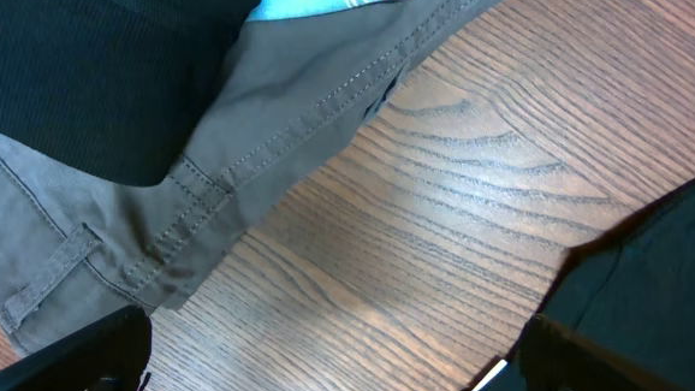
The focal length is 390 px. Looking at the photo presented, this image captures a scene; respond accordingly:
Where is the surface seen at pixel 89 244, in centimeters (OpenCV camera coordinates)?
(-9.9, 1.9, 14.7)

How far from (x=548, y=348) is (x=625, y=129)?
0.18 meters

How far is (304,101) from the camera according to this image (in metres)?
0.15

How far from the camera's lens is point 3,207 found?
150 mm

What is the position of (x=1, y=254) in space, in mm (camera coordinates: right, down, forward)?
(-133, 23, 146)

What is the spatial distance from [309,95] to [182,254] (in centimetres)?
8.4

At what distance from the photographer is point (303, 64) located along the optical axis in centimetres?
15.4

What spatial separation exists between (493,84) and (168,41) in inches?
6.37

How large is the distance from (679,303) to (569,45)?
153 mm

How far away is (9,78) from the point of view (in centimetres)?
10.5

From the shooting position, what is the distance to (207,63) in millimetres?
132

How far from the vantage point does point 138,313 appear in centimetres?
9.0

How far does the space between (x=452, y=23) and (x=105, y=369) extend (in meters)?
0.17

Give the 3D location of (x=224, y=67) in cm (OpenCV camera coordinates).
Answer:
(-4.8, -4.9, 14.9)

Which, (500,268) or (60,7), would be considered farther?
(500,268)

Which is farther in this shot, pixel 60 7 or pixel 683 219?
pixel 683 219

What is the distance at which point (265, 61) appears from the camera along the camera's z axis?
0.15m

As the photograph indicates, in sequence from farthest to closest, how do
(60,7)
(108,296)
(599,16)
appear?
(599,16)
(108,296)
(60,7)

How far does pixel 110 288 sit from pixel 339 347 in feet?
0.42

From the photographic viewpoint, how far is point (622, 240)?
0.22m

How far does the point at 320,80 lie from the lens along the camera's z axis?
15.4 centimetres

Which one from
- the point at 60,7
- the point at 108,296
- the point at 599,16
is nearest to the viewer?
the point at 60,7

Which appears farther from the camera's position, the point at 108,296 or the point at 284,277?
the point at 284,277
